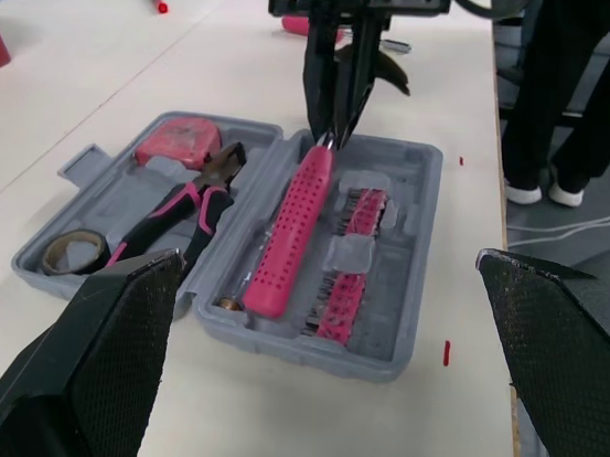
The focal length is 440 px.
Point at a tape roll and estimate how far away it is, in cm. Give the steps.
Location: (55, 252)
Endpoints: (44, 253), (110, 250)
Size in pixels = sqrt((110 - 44)^2 + (253 - 250)^2) = 66 px
Real size: about 4.2 cm
Distance = focal length * real size / size in pixels = 440 * 4.2 / 66 = 28.0 cm
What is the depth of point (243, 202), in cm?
29.8
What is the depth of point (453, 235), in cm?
29.5
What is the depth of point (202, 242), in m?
0.28
